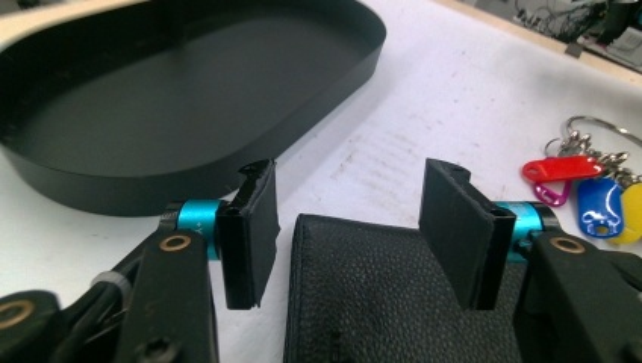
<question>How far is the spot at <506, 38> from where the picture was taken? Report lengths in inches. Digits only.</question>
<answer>16.1</answer>
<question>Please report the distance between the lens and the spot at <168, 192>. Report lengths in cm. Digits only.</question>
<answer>15.3</answer>
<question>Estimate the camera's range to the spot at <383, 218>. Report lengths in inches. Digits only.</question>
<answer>7.4</answer>
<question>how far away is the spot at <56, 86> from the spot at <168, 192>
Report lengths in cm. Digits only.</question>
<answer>12.6</answer>
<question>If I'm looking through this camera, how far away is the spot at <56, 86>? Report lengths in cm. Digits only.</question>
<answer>20.5</answer>
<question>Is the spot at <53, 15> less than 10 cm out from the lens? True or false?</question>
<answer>false</answer>
